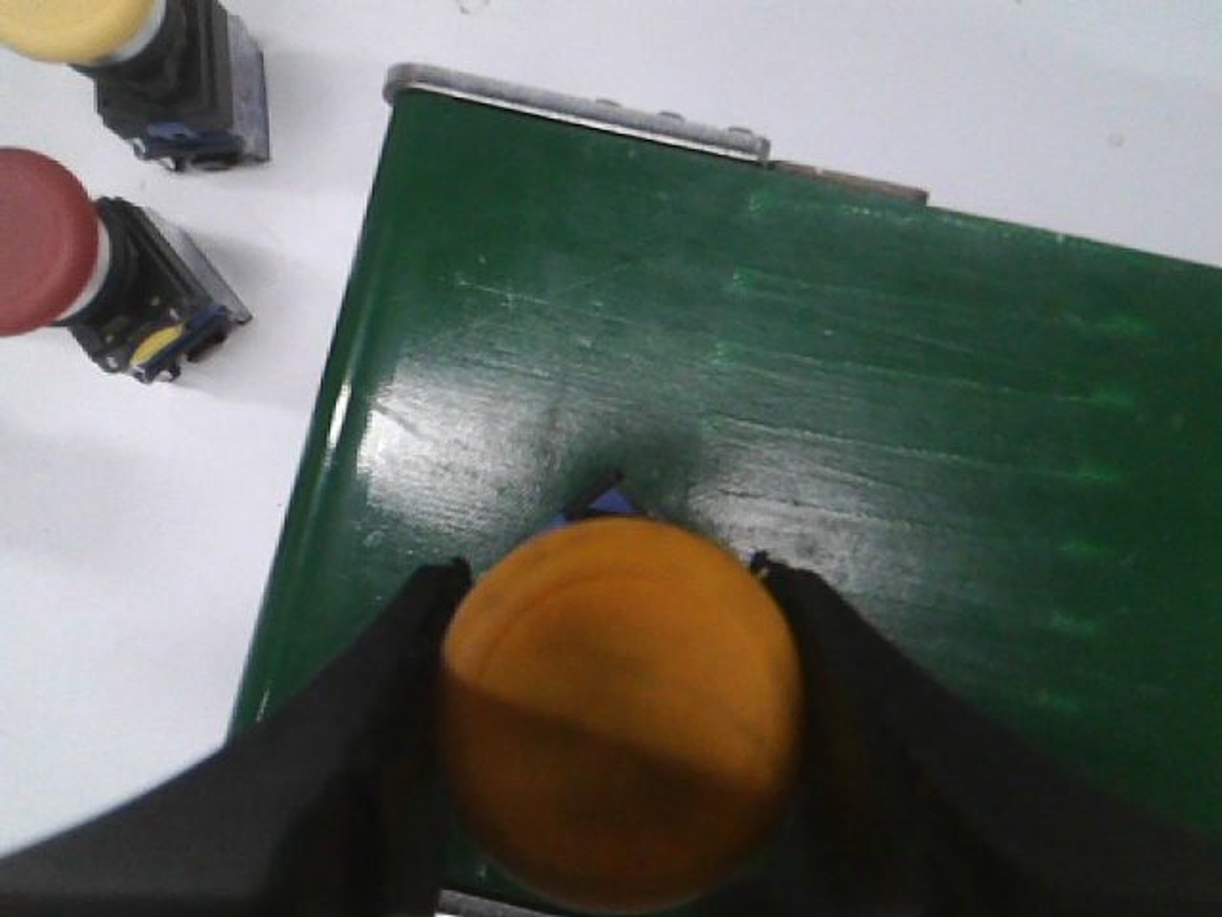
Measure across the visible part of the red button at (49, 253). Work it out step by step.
True size ≈ 3.2 cm
Edges: (49, 159), (49, 321)
Apparent size = 321 - 159 = 162 px
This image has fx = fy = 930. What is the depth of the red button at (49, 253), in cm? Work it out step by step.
Depth = focal length * true size / apparent size = 930 * 3.2 / 162 = 18.4 cm
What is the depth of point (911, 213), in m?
0.18
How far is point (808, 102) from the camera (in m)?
0.26
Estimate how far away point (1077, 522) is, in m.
0.18
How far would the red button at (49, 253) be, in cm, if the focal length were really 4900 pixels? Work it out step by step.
Depth = focal length * true size / apparent size = 4900 * 3.2 / 162 = 96.8 cm
